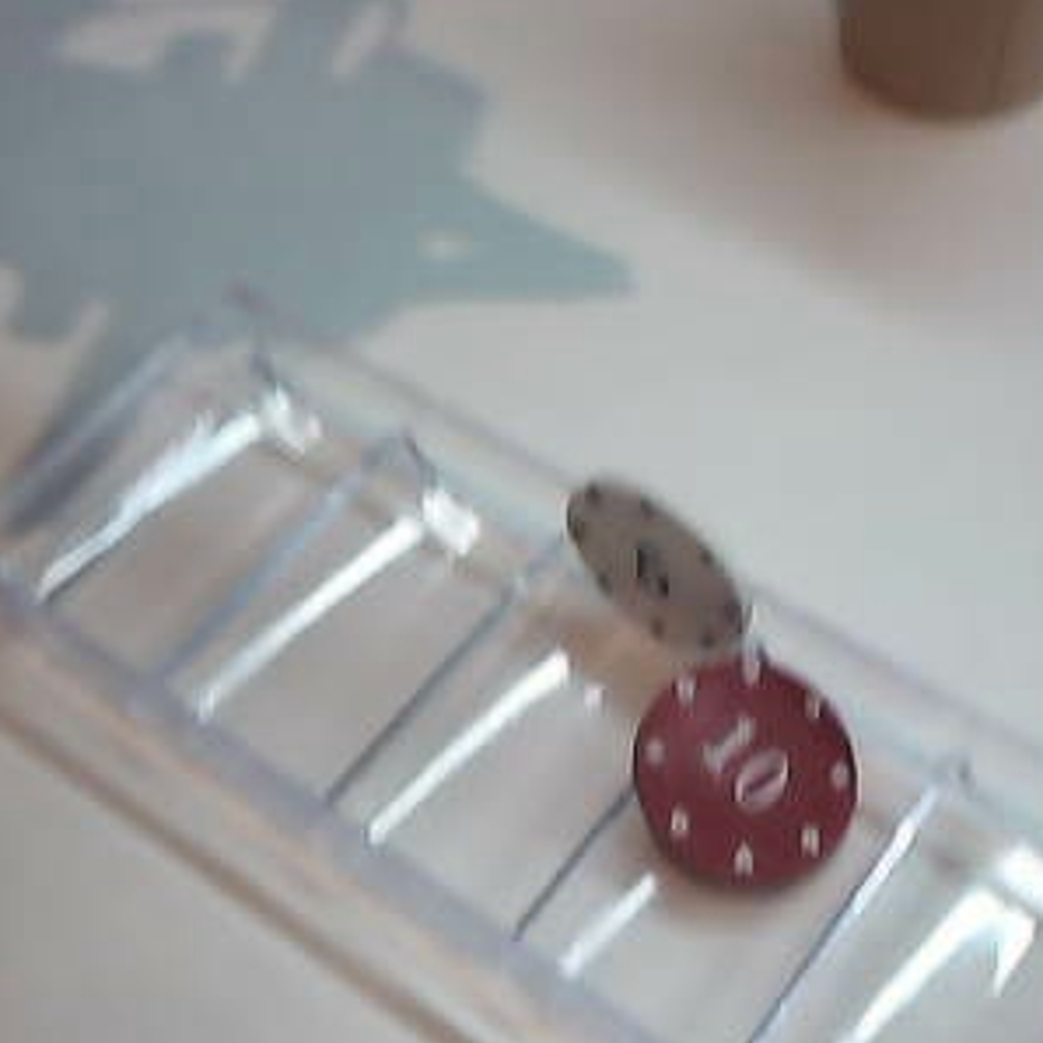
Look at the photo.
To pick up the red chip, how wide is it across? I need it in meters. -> 0.038
